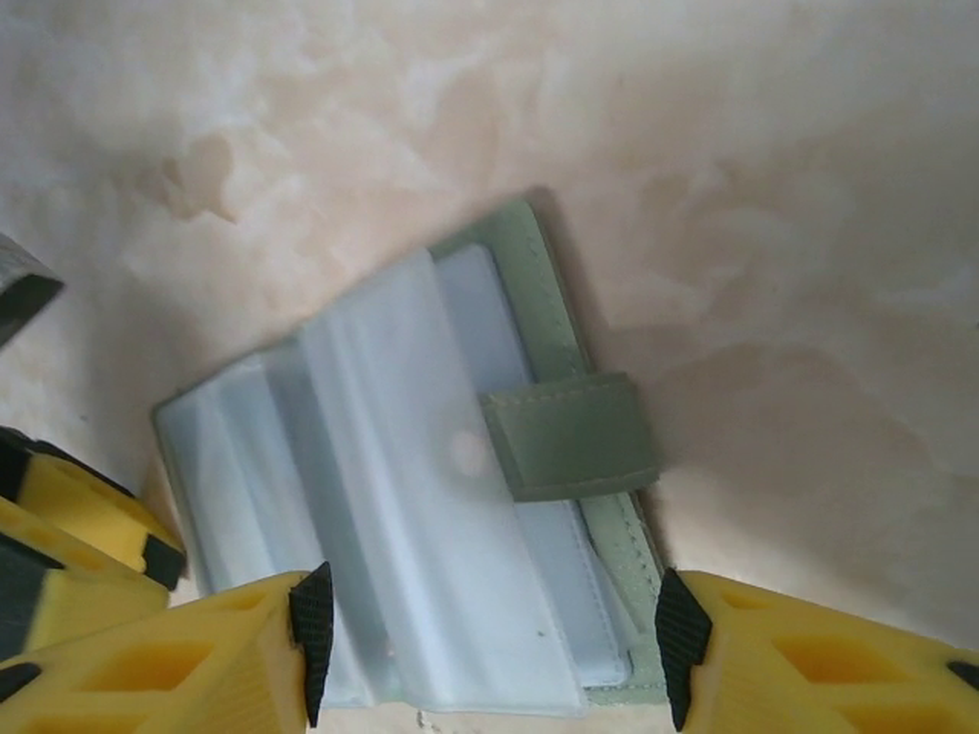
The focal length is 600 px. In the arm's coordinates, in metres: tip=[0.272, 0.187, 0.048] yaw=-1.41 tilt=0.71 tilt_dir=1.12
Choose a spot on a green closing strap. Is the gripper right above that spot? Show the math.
Green closing strap: pixel (569, 436)
Spot straight below the gripper: (596, 534)
Gap right in the image ≈ 0.003 m
Gap up in the image ≈ 0.023 m
Image right, in the arm's axes = (cos(yaw), sin(yaw)) = (cos(-1.41), sin(-1.41)) = (0.160, -0.987)
Image up, in the arm's axes = (-sin(yaw), cos(yaw)) = (0.987, 0.160)
Move = gap right × image right + gap up × image up = 0.003 × (0.160, -0.987) + 0.023 × (0.987, 0.160) = (0.023, 0.001) m
Target = tip + move = (0.272, 0.187) + (0.023, 0.001) = (0.295, 0.188) m
Distance to move = √(0.023² + 0.001²) = 0.023 m
Lined up (within 0.02 m)? 0.023 ≥ 0.02, so no
